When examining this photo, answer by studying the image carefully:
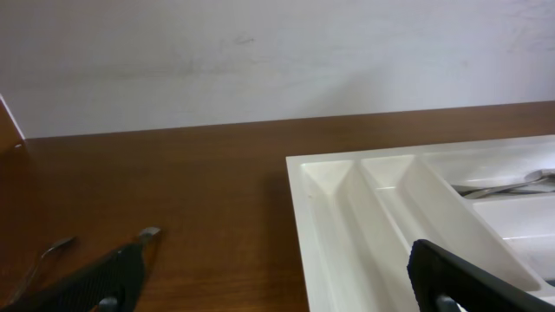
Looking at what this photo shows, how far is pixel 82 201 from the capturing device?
0.403m

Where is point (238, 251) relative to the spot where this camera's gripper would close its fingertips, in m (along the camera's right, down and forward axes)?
(-0.043, 0.071, 0.214)

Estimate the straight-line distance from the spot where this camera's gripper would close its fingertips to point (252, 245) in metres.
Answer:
0.231

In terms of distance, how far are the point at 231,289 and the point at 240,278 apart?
0.014 metres

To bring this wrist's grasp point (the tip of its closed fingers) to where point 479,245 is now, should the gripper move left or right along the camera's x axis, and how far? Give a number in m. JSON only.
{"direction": "right", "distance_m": 0.191}

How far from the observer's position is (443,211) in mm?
314

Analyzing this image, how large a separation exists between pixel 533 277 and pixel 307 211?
18.6 cm

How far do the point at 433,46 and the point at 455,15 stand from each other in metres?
0.063

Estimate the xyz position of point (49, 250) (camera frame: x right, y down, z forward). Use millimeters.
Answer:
(-267, 109, 325)

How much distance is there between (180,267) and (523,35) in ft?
2.411

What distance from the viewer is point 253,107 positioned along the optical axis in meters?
0.595

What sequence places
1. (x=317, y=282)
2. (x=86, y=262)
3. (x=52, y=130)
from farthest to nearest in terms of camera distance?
(x=52, y=130)
(x=86, y=262)
(x=317, y=282)

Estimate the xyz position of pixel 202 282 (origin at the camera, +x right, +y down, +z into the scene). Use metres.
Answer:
(-0.076, 0.124, 0.278)

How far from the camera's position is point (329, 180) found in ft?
1.253

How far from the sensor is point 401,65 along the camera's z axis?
0.570 metres

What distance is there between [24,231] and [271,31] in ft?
1.596

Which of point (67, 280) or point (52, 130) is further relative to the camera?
point (52, 130)

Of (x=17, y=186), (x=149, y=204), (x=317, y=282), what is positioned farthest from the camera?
(x=17, y=186)

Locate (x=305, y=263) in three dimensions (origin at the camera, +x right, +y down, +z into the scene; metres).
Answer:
(0.022, 0.087, 0.230)

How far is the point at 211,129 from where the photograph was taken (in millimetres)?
592

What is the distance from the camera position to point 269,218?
1.152 feet

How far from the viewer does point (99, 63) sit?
0.538m

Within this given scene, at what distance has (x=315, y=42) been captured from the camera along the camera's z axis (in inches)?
21.31

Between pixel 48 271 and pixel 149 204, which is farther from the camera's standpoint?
pixel 149 204

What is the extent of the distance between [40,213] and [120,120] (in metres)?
0.260

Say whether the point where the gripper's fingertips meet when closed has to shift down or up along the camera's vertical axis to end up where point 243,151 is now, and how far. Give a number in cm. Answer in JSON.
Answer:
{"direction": "up", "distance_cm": 4.4}

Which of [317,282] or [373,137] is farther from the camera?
[373,137]
